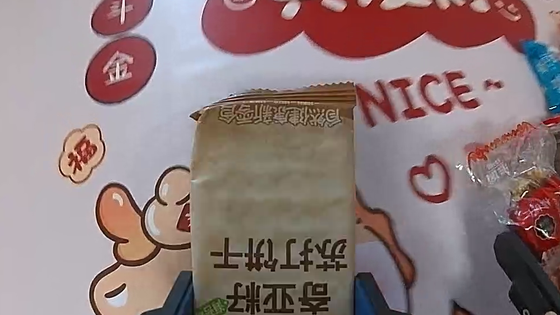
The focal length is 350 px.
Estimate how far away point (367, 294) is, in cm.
10.2
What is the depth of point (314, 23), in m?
0.23
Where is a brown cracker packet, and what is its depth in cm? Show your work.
Pixel: (271, 172)
Opposite edges: (192, 255), (354, 253)
Size in pixels = √((354 − 192)² + (255 − 253)²) = 162 px
Actual size ≈ 5.3 cm
Distance from the camera = focal length × actual size / size in pixels = 350 × 5.3 / 162 = 11.5 cm
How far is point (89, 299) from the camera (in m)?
0.17
